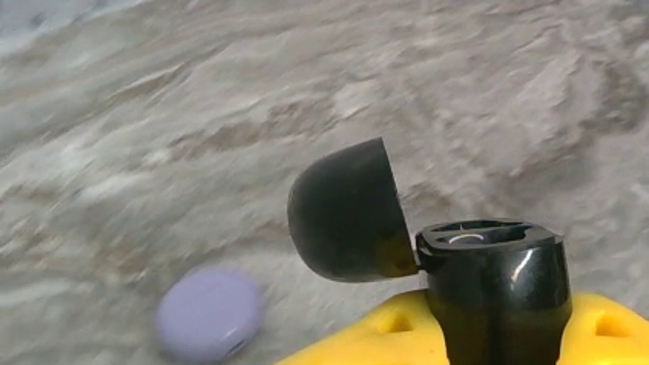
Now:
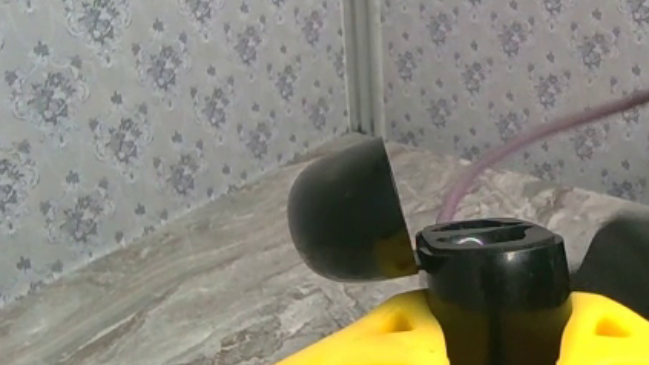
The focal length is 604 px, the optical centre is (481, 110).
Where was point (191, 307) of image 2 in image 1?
[238, 70]
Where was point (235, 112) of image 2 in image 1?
out of view
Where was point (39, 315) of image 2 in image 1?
[80, 48]
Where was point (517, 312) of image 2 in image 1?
moved
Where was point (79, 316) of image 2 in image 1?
[121, 57]
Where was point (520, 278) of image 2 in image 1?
moved
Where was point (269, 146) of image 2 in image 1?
out of view
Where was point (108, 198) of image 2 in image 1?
out of view
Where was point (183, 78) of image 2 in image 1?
out of view
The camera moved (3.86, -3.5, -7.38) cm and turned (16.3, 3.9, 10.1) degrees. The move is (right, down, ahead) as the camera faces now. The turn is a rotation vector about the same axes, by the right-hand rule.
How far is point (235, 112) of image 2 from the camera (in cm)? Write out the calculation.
Match in image 1: out of view, so can't triangulate
Depth by eye ≈ 74.3 cm
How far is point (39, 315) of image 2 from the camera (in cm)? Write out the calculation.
Match in image 1: (80, 48)
Lens distortion: too large to triangulate
Depth by eye ≈ 51.1 cm
